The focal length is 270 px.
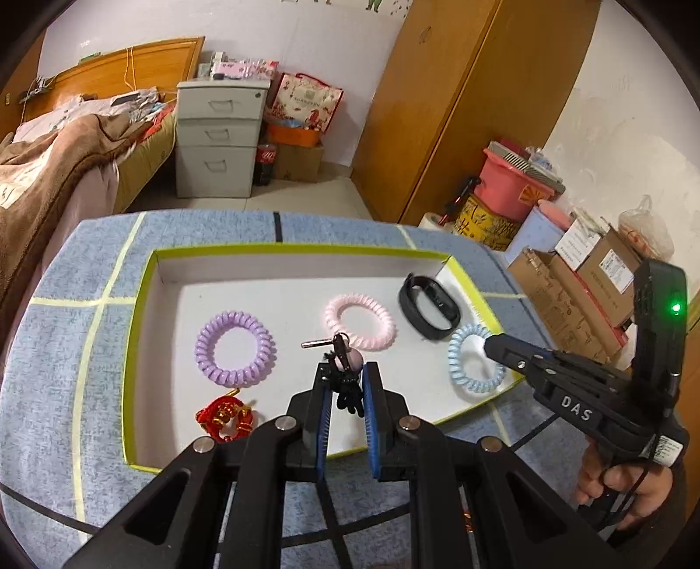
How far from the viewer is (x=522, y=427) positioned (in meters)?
0.18

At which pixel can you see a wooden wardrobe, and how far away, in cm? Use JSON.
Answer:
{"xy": [473, 101], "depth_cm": 67.0}

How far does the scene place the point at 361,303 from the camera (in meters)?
0.22

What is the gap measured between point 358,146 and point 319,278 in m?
1.58

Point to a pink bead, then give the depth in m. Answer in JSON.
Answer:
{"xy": [348, 359], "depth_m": 0.117}

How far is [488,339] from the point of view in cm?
18.2

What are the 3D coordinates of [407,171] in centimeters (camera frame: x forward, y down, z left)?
(98.5, -52.9, -25.0)

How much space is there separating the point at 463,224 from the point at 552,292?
541 mm

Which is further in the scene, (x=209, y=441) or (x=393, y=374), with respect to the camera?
(x=393, y=374)

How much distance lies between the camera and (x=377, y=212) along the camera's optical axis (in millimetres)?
1273

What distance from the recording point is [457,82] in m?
0.63

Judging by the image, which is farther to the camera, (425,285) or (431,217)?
(431,217)

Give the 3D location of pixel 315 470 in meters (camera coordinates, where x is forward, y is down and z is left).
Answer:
(0.061, 0.045, 0.008)

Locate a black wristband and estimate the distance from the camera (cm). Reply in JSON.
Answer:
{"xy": [430, 307], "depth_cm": 24.7}

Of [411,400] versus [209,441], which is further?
[411,400]

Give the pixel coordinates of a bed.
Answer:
[57, 166]

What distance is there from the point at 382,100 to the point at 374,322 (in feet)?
4.82

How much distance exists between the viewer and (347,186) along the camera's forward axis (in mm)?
1554

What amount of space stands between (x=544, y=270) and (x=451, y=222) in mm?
558

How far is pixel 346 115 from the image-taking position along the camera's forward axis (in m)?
1.33

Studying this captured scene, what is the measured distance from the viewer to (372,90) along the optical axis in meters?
1.23

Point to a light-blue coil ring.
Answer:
[470, 363]

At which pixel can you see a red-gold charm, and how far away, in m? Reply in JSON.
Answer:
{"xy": [225, 416], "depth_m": 0.122}
